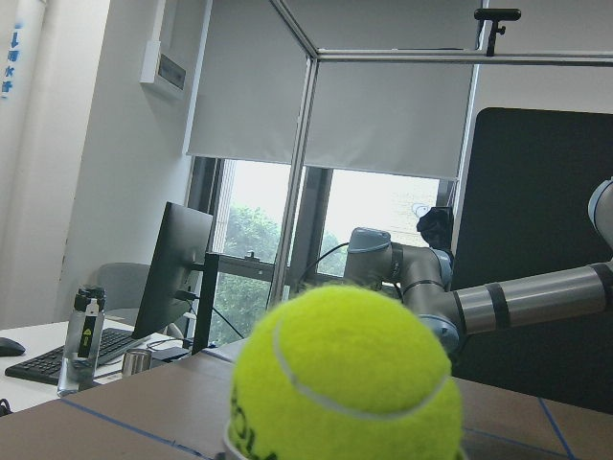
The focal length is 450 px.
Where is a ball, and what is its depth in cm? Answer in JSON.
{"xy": [341, 378], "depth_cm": 14.0}
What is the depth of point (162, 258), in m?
1.03
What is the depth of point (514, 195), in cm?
215.7
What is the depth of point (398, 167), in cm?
251.7
